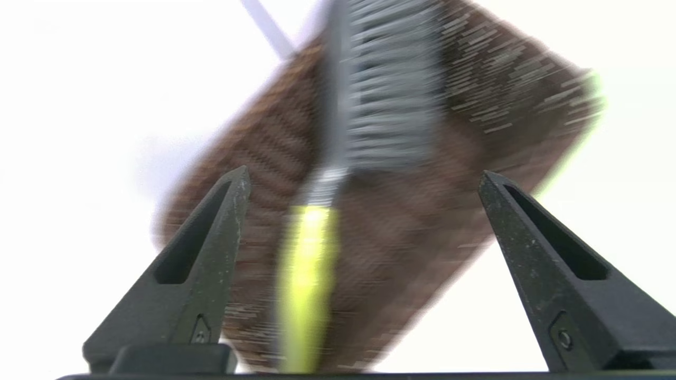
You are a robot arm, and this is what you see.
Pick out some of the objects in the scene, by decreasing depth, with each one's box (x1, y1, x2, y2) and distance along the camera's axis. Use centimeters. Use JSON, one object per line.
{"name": "brown woven basket", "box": [161, 0, 596, 373], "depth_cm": 26.0}
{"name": "gray brush", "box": [277, 0, 444, 373], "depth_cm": 23.1}

